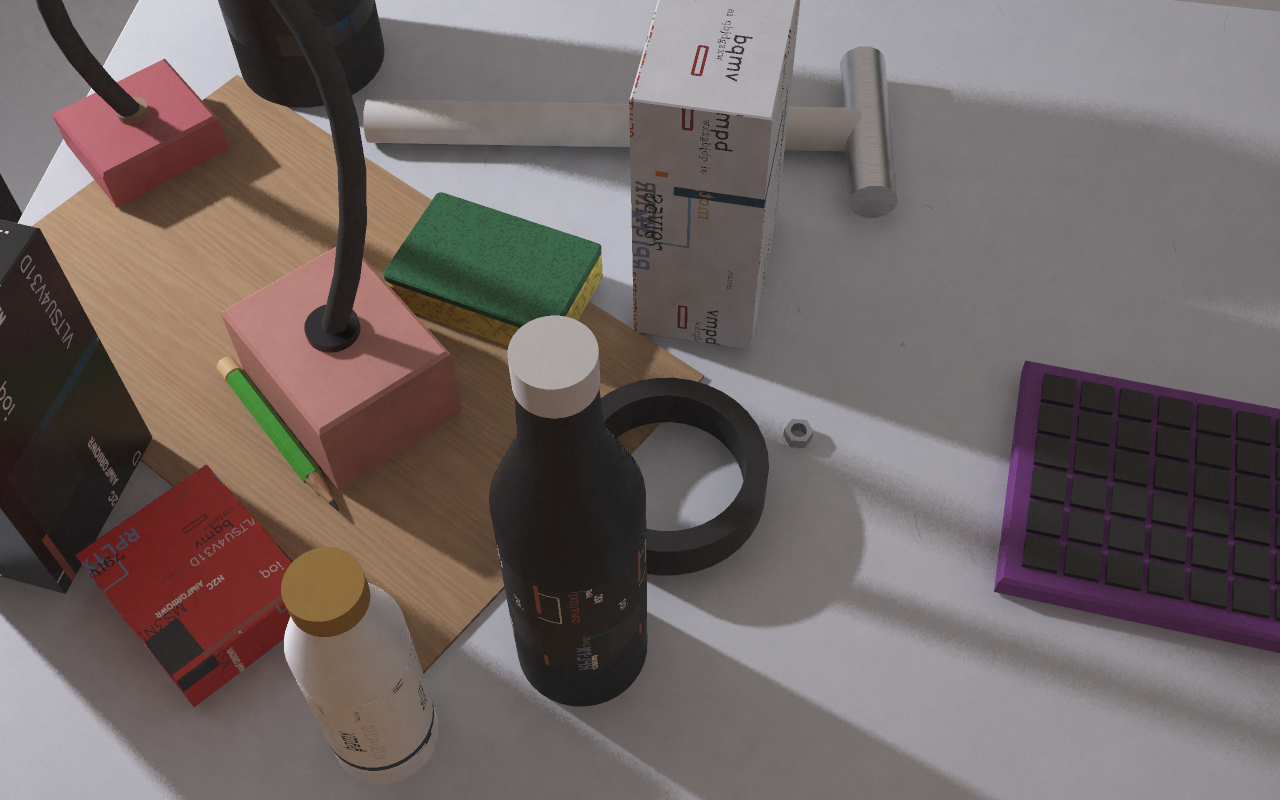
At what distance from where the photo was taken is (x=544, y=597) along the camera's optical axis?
1.834ft

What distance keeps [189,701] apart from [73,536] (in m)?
0.100

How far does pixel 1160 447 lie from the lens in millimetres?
701

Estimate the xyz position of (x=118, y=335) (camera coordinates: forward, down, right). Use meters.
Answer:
(0.763, -0.034, -0.277)

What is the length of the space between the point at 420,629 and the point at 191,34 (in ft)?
1.452

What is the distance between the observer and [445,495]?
0.706 metres

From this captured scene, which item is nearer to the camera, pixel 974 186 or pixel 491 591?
pixel 491 591

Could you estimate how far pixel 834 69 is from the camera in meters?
0.874

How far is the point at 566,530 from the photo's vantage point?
20.58 inches

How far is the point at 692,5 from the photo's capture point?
654 mm

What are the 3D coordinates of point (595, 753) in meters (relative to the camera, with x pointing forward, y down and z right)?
(0.635, 0.156, -0.020)

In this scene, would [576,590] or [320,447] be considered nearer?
[576,590]

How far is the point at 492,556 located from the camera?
2.255ft

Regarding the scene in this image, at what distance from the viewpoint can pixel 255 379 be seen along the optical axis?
0.730 metres

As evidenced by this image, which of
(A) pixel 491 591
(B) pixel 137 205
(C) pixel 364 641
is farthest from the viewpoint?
(B) pixel 137 205

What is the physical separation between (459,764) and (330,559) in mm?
153

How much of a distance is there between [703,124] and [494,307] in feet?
0.552
